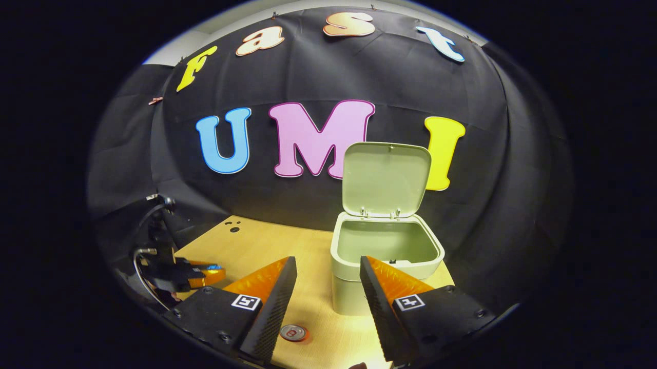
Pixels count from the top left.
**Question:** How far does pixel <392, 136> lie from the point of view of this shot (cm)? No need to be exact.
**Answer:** It's 47 centimetres away.

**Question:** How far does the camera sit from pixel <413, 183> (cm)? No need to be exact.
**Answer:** Approximately 34 centimetres.

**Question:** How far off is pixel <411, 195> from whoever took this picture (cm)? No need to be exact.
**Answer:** Roughly 35 centimetres.

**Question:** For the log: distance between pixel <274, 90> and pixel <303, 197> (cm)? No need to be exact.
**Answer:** Approximately 48 centimetres.

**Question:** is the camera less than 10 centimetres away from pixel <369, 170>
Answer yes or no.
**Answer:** no

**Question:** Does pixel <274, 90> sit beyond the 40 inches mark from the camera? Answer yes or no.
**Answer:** no

